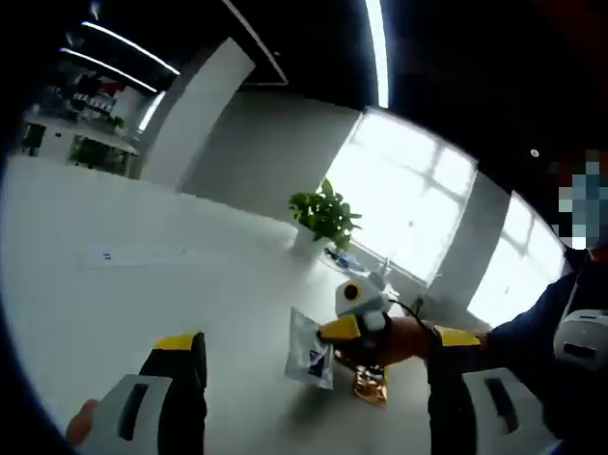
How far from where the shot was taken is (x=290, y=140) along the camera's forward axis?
2.64m

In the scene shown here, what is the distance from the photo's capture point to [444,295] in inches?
75.08

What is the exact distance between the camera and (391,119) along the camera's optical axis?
2.30m

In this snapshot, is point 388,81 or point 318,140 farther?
point 318,140

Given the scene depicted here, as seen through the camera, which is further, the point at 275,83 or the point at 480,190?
the point at 275,83

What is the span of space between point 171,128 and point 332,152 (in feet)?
6.67

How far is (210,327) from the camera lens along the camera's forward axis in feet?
0.76

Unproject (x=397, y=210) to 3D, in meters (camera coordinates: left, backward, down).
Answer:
(-1.095, -2.238, -0.211)

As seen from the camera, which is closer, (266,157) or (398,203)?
(398,203)

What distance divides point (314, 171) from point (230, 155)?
1416mm

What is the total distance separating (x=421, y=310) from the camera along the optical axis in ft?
5.88

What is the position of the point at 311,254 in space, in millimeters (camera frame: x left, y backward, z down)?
(-34, -954, 129)

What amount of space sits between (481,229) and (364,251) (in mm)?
1579

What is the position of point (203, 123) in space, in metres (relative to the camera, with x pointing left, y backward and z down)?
(1.317, -2.185, -1.362)

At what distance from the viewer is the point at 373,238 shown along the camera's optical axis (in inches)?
90.29

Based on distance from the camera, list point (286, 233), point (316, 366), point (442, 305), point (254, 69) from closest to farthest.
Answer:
point (316, 366), point (286, 233), point (442, 305), point (254, 69)

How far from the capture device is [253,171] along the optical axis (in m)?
2.76

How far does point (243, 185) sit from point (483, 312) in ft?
12.16

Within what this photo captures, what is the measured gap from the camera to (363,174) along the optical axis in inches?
94.35

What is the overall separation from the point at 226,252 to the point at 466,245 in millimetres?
2557

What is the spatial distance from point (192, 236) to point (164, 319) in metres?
0.33

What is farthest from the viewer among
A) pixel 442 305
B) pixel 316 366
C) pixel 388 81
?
pixel 442 305

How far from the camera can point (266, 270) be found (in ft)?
1.82
